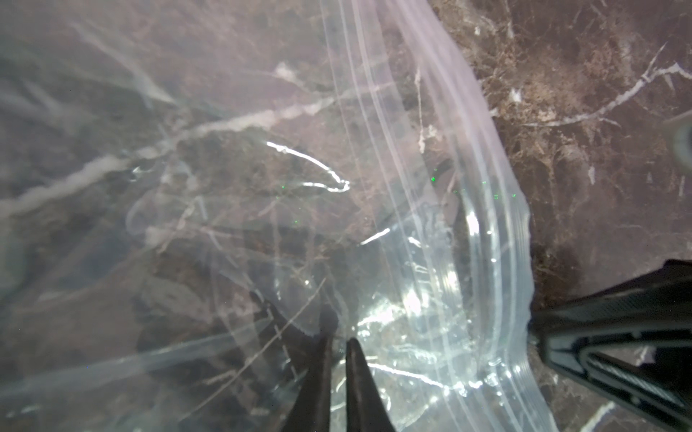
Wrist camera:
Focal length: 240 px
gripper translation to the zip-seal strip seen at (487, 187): 69 millimetres to the right, 47 millimetres up, 44 millimetres forward
